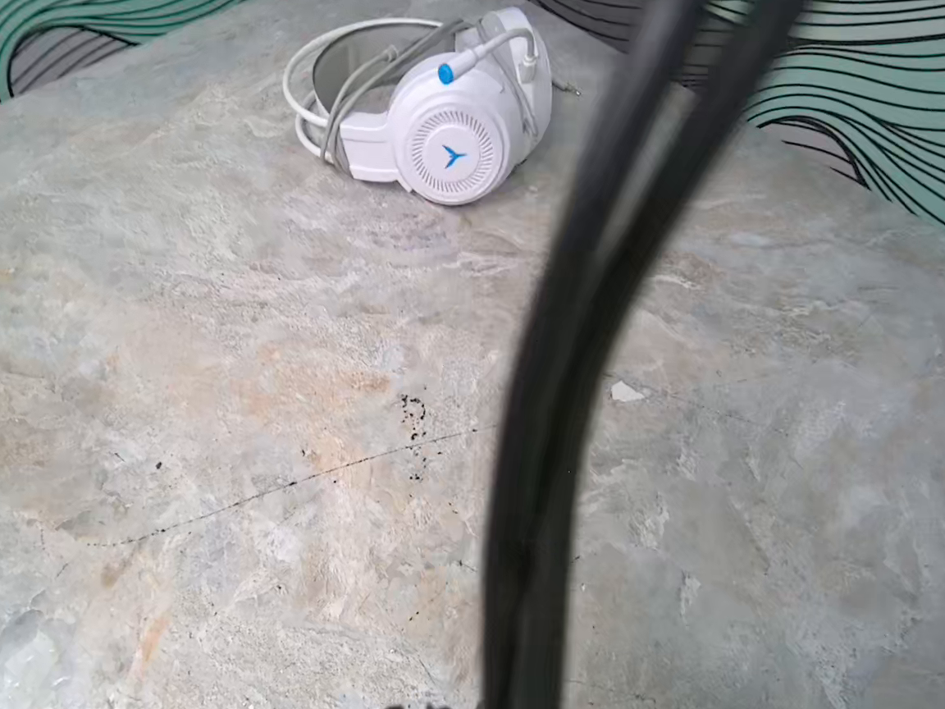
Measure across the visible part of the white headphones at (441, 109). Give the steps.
Real span ≈ 19.3 cm
Endpoints: (295, 122), (551, 100)
Span in pixels = sqrt((551 - 295)^2 + (122 - 100)^2) = 257 px
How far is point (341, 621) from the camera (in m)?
0.292
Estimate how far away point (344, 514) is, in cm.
32.0
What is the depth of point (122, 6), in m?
0.567
